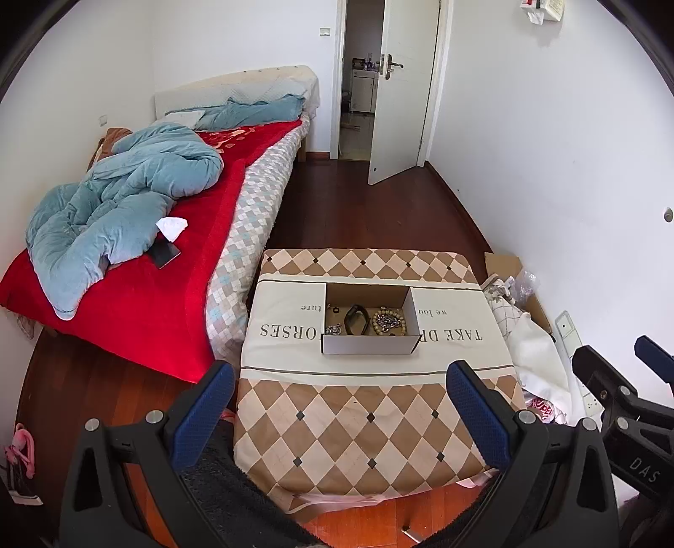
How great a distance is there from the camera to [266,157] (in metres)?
1.096

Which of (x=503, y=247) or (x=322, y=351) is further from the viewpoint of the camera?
(x=503, y=247)

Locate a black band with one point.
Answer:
(355, 319)

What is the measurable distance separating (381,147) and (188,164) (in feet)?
4.869

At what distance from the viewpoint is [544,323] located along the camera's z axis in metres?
0.862

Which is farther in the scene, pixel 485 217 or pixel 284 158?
pixel 485 217

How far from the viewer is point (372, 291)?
0.534 meters

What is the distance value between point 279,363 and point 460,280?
1.654 feet

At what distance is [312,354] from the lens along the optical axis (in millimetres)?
488

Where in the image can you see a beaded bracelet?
(389, 321)

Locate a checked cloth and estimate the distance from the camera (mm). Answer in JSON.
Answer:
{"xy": [371, 422], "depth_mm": 402}

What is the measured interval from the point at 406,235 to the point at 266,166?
92.4 cm

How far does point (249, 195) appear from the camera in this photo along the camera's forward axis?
0.843 m

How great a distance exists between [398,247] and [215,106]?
2005 millimetres

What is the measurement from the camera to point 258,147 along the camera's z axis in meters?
1.149

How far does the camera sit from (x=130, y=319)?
51.5cm

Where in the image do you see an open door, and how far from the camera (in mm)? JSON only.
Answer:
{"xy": [396, 97], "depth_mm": 1513}

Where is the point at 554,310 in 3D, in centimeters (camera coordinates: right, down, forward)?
(93.4, 10.7, 83.2)

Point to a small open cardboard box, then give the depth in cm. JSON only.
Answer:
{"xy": [371, 344], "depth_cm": 46.0}

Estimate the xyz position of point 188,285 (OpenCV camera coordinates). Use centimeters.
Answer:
(-34.3, -0.1, 51.6)

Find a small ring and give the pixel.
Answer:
[336, 311]

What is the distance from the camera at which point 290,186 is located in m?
1.891

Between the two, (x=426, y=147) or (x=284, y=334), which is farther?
(x=426, y=147)
